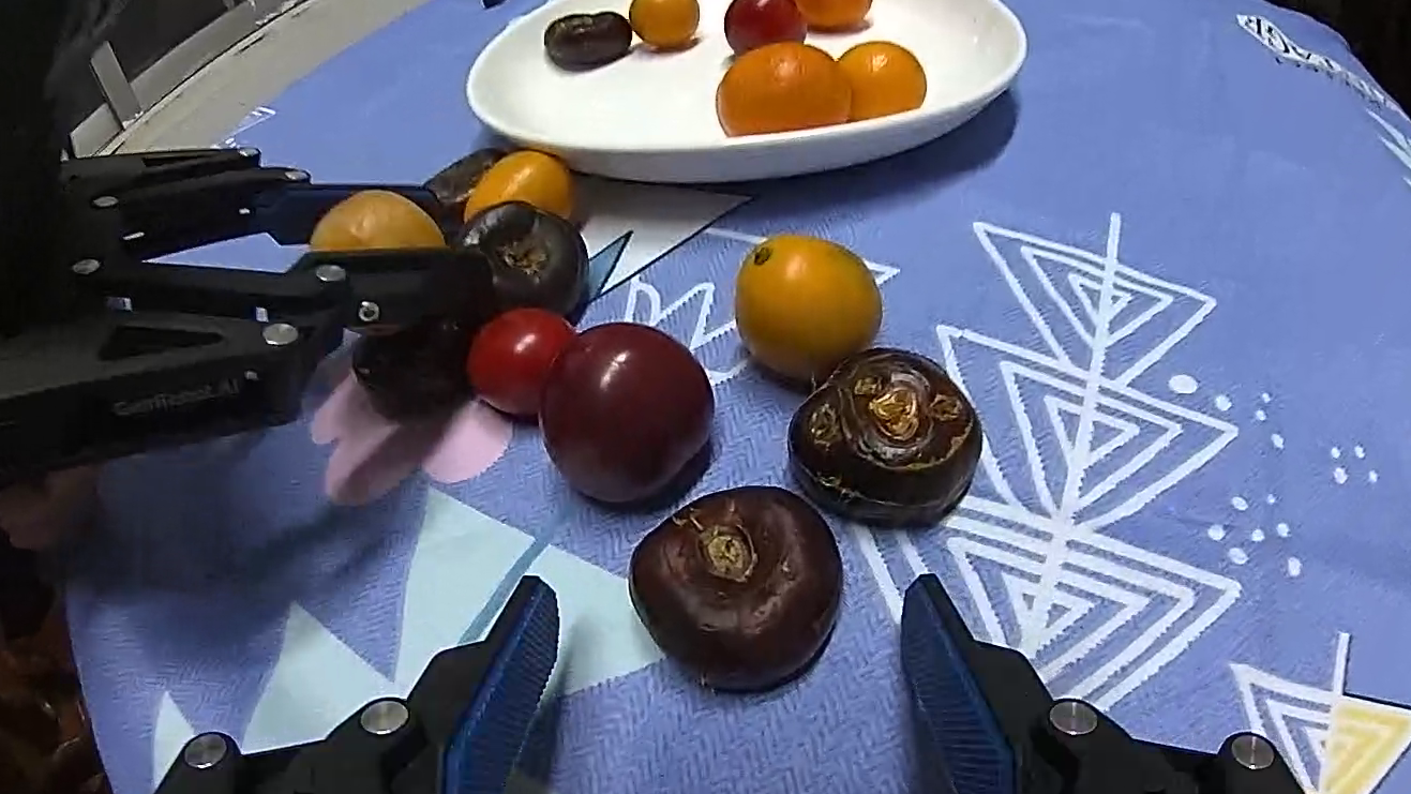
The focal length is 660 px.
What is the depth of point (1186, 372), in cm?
15.6
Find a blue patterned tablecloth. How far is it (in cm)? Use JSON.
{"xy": [1212, 226], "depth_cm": 19.1}
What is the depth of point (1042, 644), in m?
0.120
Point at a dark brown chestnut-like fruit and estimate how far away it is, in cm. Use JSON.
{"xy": [737, 601], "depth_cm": 11.7}
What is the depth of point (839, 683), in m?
0.122
